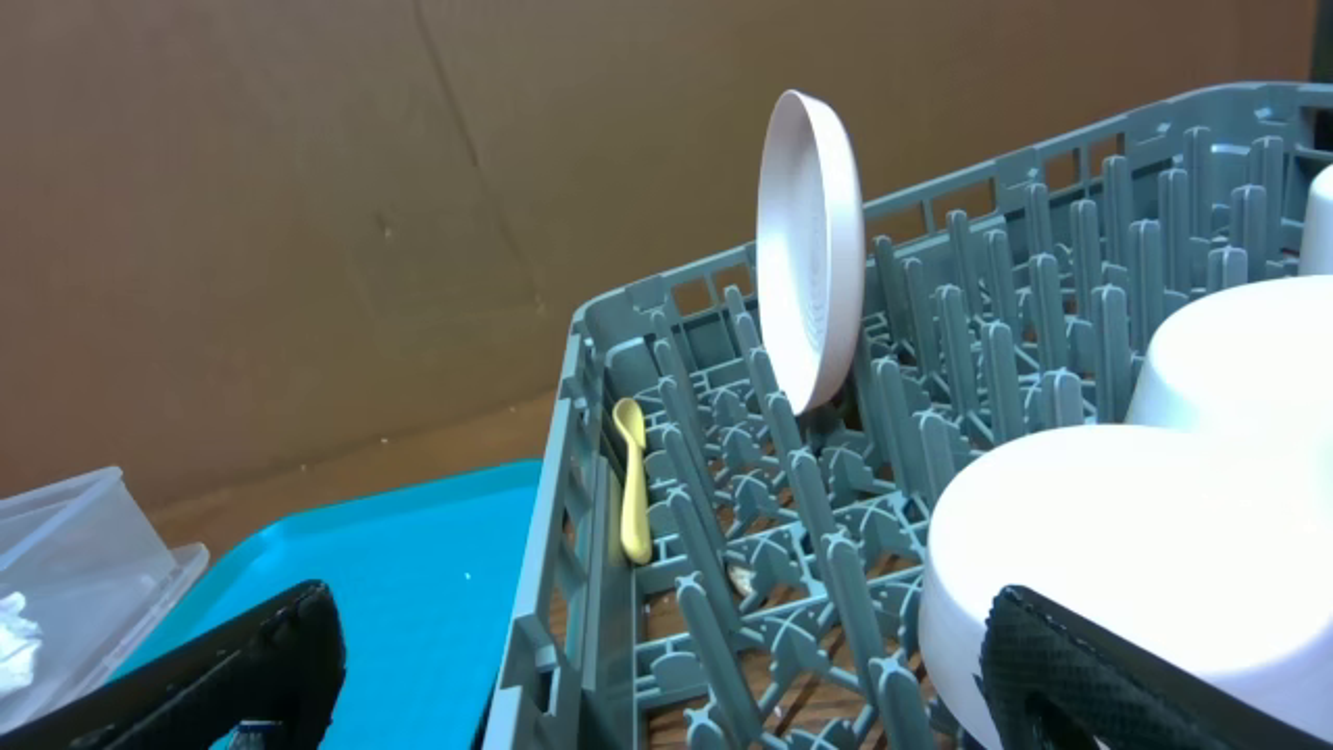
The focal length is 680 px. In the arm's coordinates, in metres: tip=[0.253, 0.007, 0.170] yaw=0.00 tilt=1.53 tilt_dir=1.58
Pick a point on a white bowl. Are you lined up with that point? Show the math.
White bowl: at (1154, 523)
Where the gripper would land if lowered straight down: below the picture
Error right in the picture ≈ 0.114 m
Error up in the picture ≈ 0.077 m
Picture right, in the arm's axes = (cos(yaw), sin(yaw)) = (cos(0.00), sin(0.00)) = (1.000, 0.000)
Picture up, in the arm's axes = (-sin(yaw), cos(yaw)) = (0.000, 1.000)
Move = error right × picture right + error up × picture up = 0.114 × (1.000, 0.000) + 0.077 × (0.000, 1.000) = (0.114, 0.077) m
Goal = tip + move = (0.253, 0.007) + (0.114, 0.077) = (0.367, 0.084) m
Length of the move = √(0.114² + 0.077²) = 0.138 m
Lined up (within 0.02 m)? 0.138 ≥ 0.02, so no
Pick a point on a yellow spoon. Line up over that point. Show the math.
Yellow spoon: at (627, 415)
Where the gripper would land if lowered straight down: below the picture
Error right in the picture ≈ -0.076 m
Error up in the picture ≈ 0.337 m
Picture right, in the arm's axes = (cos(yaw), sin(yaw)) = (cos(0.00), sin(0.00)) = (1.000, 0.000)
Picture up, in the arm's axes = (-sin(yaw), cos(yaw)) = (0.000, 1.000)
Move = error right × picture right + error up × picture up = -0.076 × (1.000, 0.000) + 0.337 × (0.000, 1.000) = (-0.076, 0.337) m
Goal = tip + move = (0.253, 0.007) + (-0.076, 0.337) = (0.177, 0.344) m
Length of the move = √((-0.076)² + 0.337²) = 0.345 m
Lined up before the move (within 0.02 m)? 0.345 ≥ 0.02, so no
